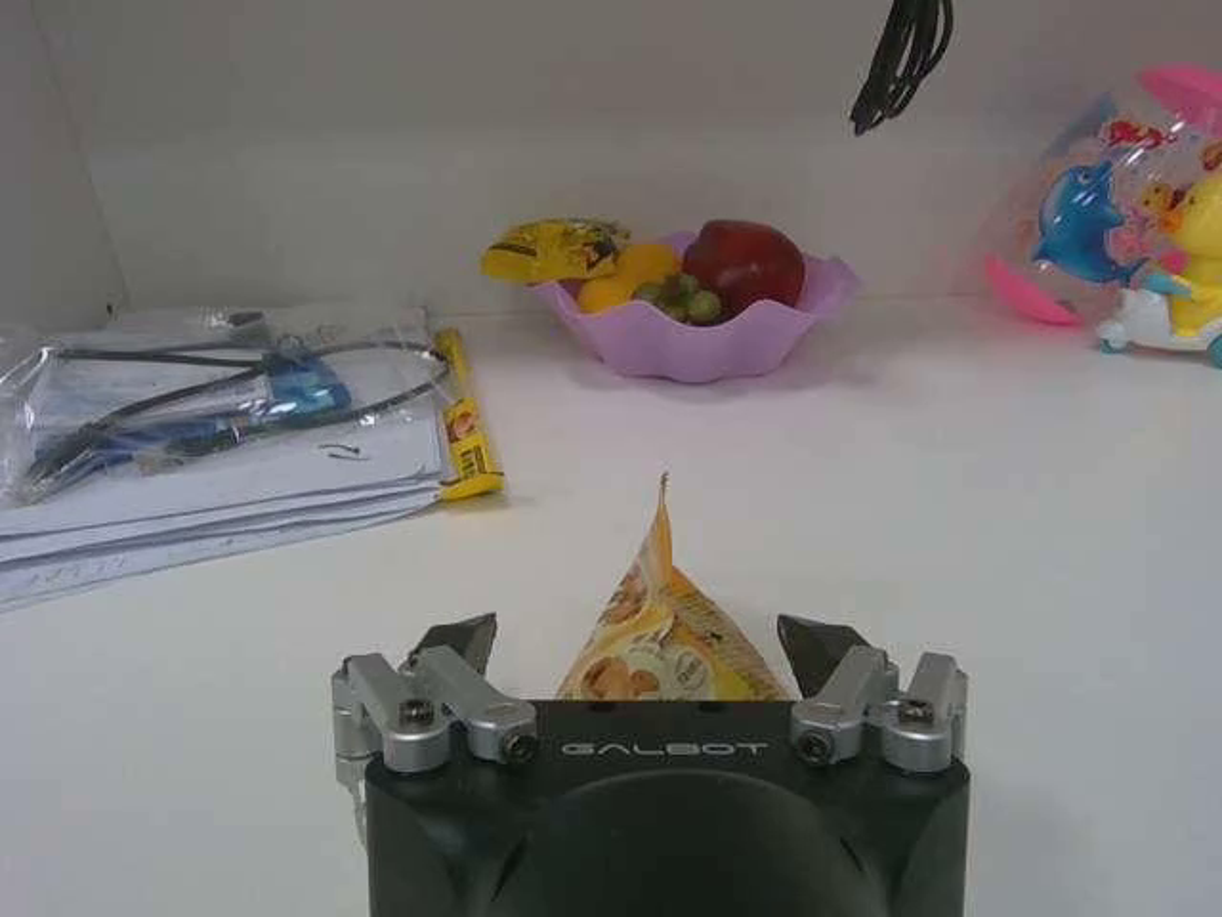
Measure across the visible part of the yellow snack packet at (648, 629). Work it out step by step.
True size ≈ 4.8 cm
Edges: (563, 678), (708, 596)
Size in the image = sqrt((708 - 563)^2 + (678 - 596)^2) = 167 px
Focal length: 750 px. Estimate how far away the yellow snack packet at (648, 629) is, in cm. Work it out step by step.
Depth = focal length * true size / size in the image = 750 * 4.8 / 167 = 21.6 cm
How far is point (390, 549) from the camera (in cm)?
32.1
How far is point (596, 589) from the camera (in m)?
0.293
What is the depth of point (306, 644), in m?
0.269
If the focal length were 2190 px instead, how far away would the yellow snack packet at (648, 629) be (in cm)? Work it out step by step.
Depth = focal length * true size / size in the image = 2190 * 4.8 / 167 = 62.9 cm
